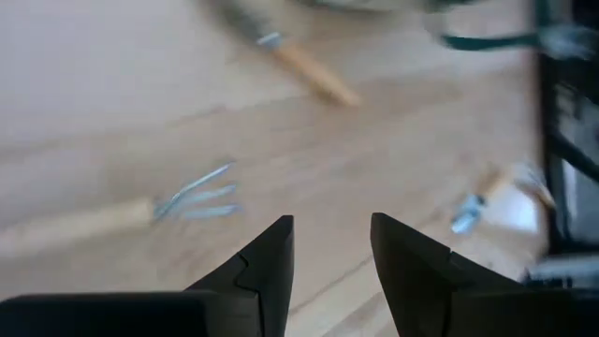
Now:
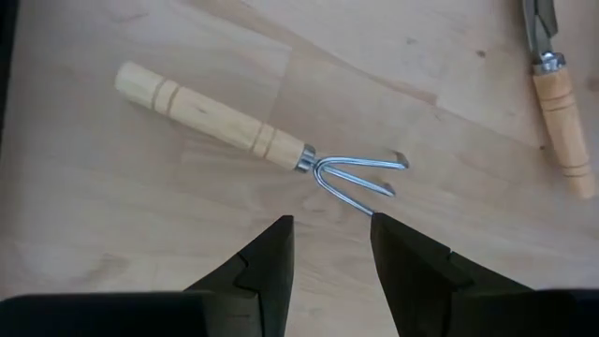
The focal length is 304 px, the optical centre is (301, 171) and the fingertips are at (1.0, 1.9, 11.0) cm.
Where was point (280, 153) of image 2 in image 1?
[134, 218]
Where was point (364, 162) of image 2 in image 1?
[204, 179]
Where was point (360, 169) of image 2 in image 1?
[205, 185]
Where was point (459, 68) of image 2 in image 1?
[222, 78]
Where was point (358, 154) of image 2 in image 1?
[195, 178]
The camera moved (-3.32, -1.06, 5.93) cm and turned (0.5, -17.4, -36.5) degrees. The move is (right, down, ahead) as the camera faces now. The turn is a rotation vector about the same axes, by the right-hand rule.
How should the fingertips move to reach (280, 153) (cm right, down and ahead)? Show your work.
In image 1: (134, 218)
Lens distortion: small
With the camera's turn undone = (134, 218) rotated by (-0.5, 17.4, 36.5) degrees = (238, 145)
Parallax in x = 238 - 280 = -42 px
Pixels from centre = 238 - 301 = -63 px
Depth = (focal length * move right - pixels from centre * move ahead) / parallax = (304 * (-3.32) - (-63) * 5.93) / (-42) = (-1009.28 - (-373.59)) / (-42) = -635.69 / (-42) = 15.1 cm
Right of the camera = (x - centre x) * depth / focal length = (280 - 301) * 15.1 / 304 = -1.0 cm
Down from the camera = (y - centre y) * depth / focal length = (153 - 171) * 15.1 / 304 = -0.9 cm
From the fingertips = (right, down, depth) - fingertips = (-1.0, -0.9, 15.1) - (1.0, 1.9, 11.0) = (-2.0, -2.8, 4.1) cm
Between the fingers? no
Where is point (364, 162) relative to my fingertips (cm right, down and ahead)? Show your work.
In image 1: (204, 179)
Lens distortion: small
With the camera's turn undone = (204, 179) rotated by (-0.5, 17.4, 36.5) degrees = (306, 152)
Parallax in x = 306 - 364 = -58 px
Pixels from centre = 306 - 301 = 5 px
Depth = (focal length * move right - pixels from centre * move ahead) / parallax = (304 * (-3.32) - 5 * 5.93) / (-58) = (-1009.28 - 29.65) / (-58) = -1038.93 / (-58) = 17.9 cm
Right of the camera = (x - centre x) * depth / focal length = (364 - 301) * 17.9 / 304 = 3.7 cm
Down from the camera = (y - centre y) * depth / focal length = (162 - 171) * 17.9 / 304 = -0.5 cm
From the fingertips = (right, down, depth) - fingertips = (3.7, -0.5, 17.9) - (1.0, 1.9, 11.0) = (2.7, -2.4, 6.9) cm
Between the fingers? no
